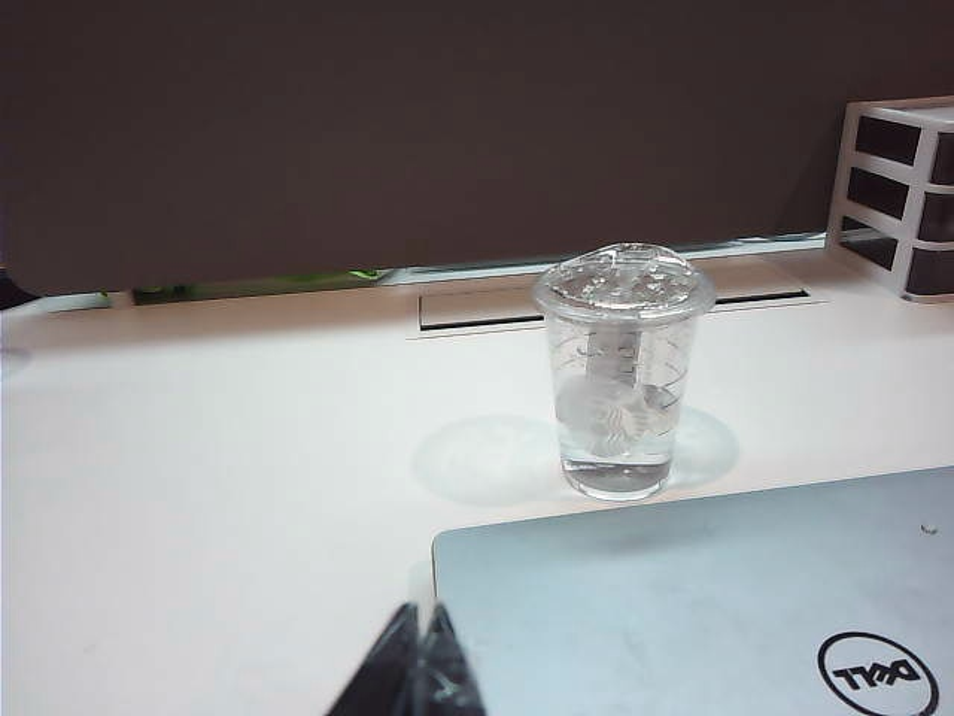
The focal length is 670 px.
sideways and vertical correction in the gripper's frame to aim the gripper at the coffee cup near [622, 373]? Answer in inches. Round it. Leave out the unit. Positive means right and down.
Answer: 3, 4
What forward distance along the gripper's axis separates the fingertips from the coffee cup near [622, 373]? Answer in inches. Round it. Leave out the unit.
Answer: 9
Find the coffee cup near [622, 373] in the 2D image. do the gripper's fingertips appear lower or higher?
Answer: lower
